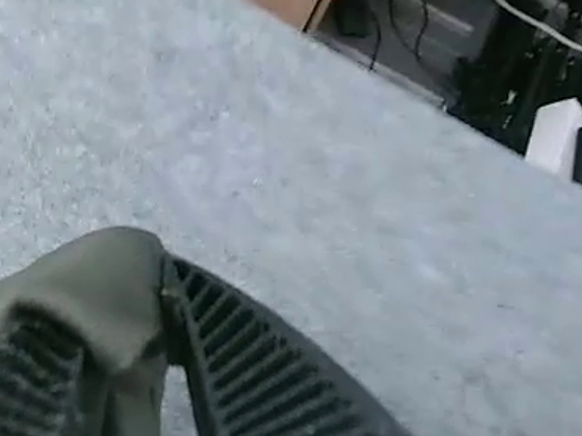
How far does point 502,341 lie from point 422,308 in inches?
1.75

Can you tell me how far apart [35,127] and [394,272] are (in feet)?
0.67

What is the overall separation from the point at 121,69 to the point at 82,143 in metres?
0.06

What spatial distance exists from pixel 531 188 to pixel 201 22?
0.22 metres

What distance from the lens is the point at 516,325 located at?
0.40m

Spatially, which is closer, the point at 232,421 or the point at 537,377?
the point at 232,421

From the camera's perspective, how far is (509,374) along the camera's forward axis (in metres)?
0.39

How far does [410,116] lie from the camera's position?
44.2 centimetres

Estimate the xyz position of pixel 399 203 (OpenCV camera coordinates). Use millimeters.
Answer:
(60, -9, 410)

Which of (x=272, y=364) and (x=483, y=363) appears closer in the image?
(x=272, y=364)

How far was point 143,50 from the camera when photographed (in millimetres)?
406

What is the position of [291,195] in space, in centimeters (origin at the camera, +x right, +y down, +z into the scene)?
(0.0, -1.2, 39.1)

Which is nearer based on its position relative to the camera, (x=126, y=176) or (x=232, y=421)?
(x=232, y=421)

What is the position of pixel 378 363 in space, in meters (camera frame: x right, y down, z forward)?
(0.042, 0.071, 0.364)

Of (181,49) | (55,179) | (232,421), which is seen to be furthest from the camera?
(181,49)

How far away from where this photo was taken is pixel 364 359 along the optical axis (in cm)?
36.2

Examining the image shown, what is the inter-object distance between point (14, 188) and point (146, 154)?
7.1 cm

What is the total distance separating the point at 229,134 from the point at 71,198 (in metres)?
0.10

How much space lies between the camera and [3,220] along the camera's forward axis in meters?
0.34

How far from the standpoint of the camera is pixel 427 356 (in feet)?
1.23

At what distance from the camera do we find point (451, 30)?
1444 mm

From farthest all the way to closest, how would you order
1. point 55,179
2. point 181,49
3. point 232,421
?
point 181,49 > point 55,179 > point 232,421

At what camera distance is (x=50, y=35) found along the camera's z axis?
1.280 feet
